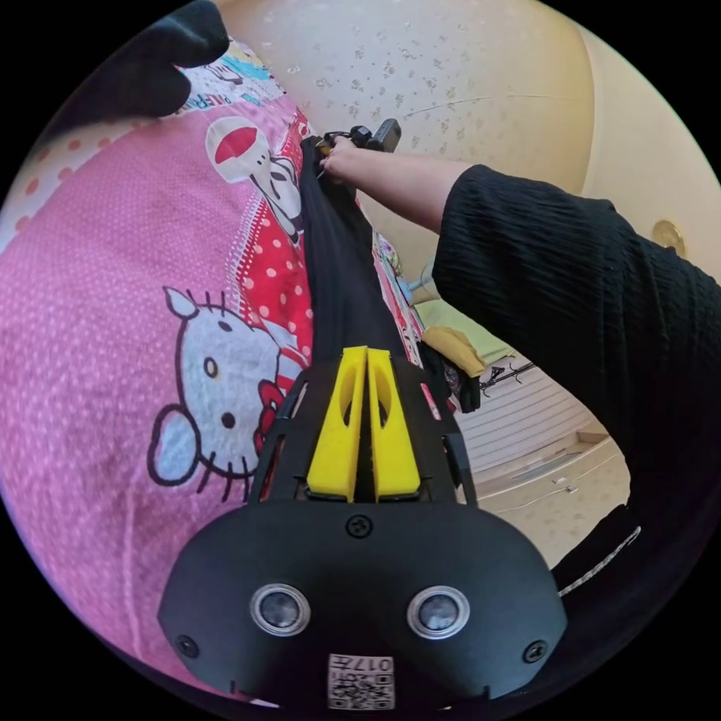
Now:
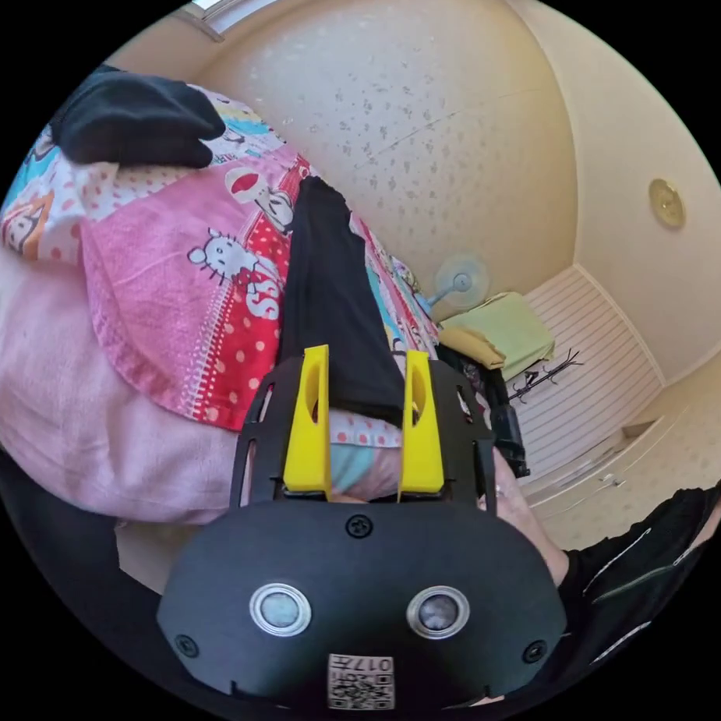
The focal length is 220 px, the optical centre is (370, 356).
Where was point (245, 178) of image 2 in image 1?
[239, 134]
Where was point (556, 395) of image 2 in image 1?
[518, 391]
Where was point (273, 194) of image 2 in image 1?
[274, 162]
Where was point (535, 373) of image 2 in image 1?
[501, 369]
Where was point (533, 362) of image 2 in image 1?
[500, 358]
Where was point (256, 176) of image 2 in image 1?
[253, 132]
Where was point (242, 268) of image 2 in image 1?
[264, 392]
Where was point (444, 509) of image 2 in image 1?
on the gripper
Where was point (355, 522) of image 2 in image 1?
on the gripper
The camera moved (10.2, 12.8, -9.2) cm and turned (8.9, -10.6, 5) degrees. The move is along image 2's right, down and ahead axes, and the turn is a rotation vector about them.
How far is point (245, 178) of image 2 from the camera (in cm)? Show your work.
Same point in image 1: (239, 134)
Lens distortion: too large to triangulate
Depth ≈ 30.3 cm
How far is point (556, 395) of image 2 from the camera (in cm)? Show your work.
Same point in image 1: (518, 391)
Lens distortion: too large to triangulate
Depth ≈ 193.0 cm
